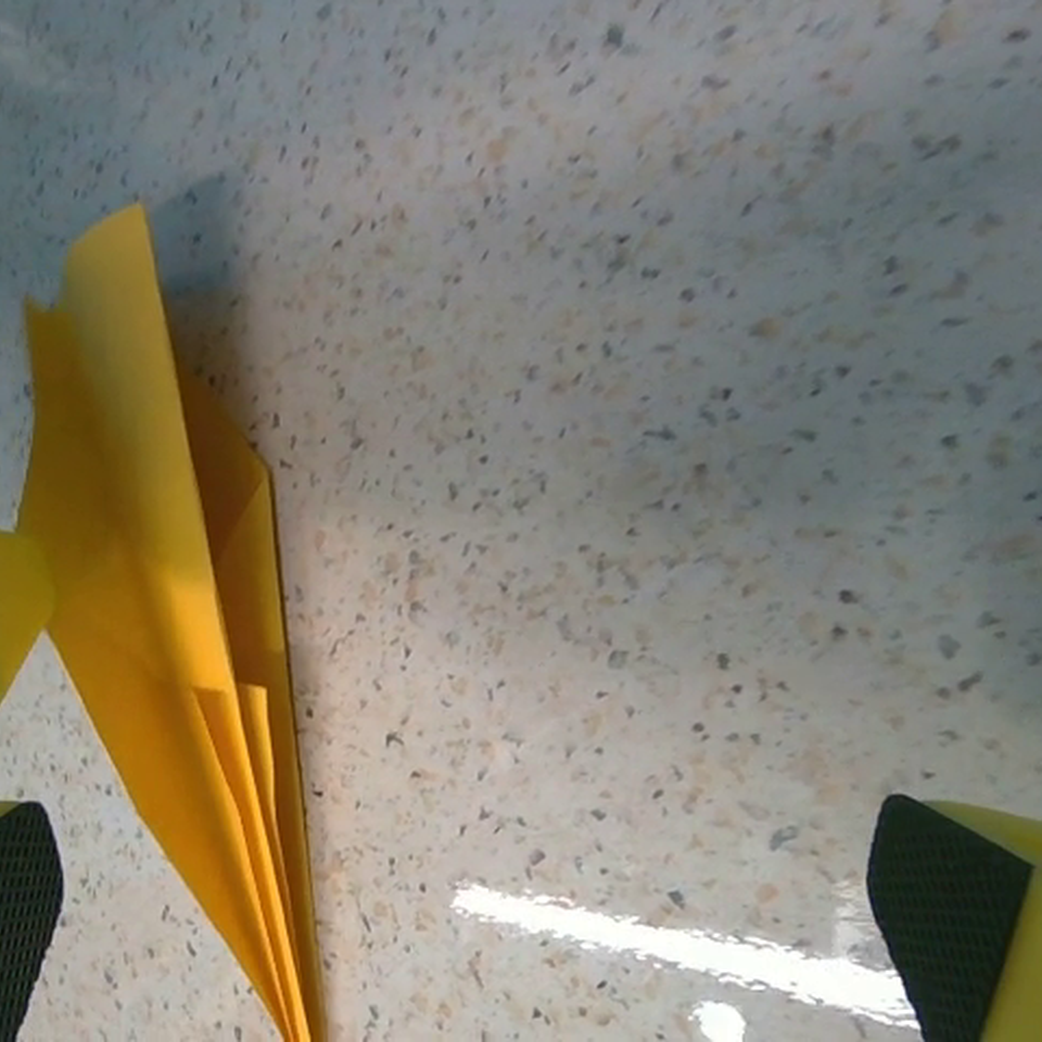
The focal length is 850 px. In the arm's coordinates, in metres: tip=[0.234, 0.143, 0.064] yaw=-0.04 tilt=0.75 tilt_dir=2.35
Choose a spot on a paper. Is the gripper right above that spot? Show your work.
Paper: at (148, 511)
Going straight down, the gripper lands at: (659, 745)
Offset right in the picture: about -0.112 m
Offset up in the picture: about 0.042 m
Picture right, in the arm's axes = (cos(yaw), sin(yaw)) = (cos(-0.04), sin(-0.04)) = (0.999, -0.040)
Picture up, in the arm's axes = (-sin(yaw), cos(yaw)) = (0.040, 0.999)
Move = offset right * picture right + offset up * picture up = -0.112 * (0.999, -0.040) + 0.042 * (0.040, 0.999) = (-0.110, 0.046) m
Goal = tip + move = (0.234, 0.143) + (-0.110, 0.046) = (0.124, 0.189) m
Length of the move = sqrt((-0.110)^2 + 0.046^2) = 0.119 m
Lined up (within 0.02 m)? 0.119 >= 0.02, so no
